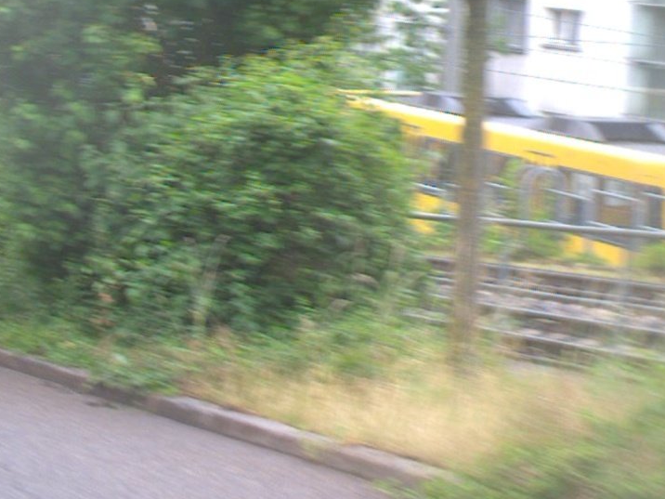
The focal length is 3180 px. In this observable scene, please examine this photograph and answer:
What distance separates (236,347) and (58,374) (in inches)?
112

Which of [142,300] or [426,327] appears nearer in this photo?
[426,327]

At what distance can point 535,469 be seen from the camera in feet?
40.7

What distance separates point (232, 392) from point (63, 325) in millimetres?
4952

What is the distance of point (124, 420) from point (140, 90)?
4.34 meters

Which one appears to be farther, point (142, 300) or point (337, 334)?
point (142, 300)

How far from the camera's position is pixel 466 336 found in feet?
55.5

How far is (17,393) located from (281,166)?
2010mm

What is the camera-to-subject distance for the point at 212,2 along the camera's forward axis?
69.9ft

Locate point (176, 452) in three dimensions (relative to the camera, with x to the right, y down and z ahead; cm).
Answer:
(-74, 96, 1522)

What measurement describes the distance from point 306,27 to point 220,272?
366cm

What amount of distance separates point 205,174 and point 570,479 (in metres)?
7.71

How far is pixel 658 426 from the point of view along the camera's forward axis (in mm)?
12165

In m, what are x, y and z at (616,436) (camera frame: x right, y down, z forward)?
(1.10, 0.72, 12.36)

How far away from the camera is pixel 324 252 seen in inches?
722

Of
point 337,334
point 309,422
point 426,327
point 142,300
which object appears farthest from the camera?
point 142,300

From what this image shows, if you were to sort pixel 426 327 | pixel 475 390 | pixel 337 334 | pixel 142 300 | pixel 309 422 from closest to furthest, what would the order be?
pixel 475 390
pixel 309 422
pixel 337 334
pixel 426 327
pixel 142 300

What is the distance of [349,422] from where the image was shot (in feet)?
50.4

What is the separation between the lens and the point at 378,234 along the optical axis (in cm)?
1800

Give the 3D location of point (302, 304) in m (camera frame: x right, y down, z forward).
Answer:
(-0.17, 0.31, 17.95)

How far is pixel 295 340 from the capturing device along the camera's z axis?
17689 millimetres

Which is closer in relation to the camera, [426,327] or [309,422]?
[309,422]

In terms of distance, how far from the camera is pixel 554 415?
12915 mm
